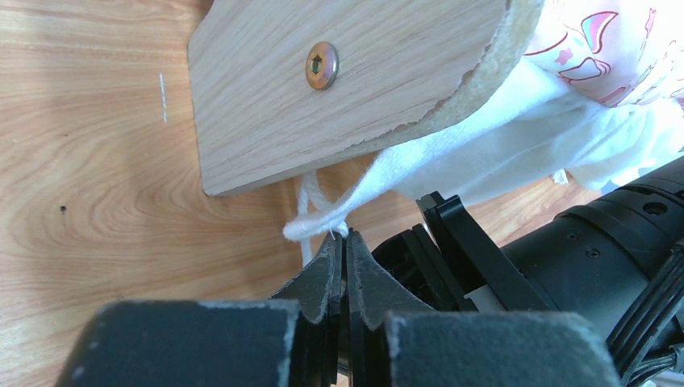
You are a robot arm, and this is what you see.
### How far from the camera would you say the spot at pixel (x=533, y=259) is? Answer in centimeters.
approximately 11.8 cm

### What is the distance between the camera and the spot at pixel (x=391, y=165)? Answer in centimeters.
approximately 9.5 cm

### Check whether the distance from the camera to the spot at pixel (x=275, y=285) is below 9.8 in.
yes

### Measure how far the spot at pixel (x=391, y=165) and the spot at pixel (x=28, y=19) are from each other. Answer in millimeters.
approximately 146 mm

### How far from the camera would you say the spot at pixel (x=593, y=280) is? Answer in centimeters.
approximately 10.7 cm

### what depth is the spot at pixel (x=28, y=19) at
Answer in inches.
approximately 5.0 in

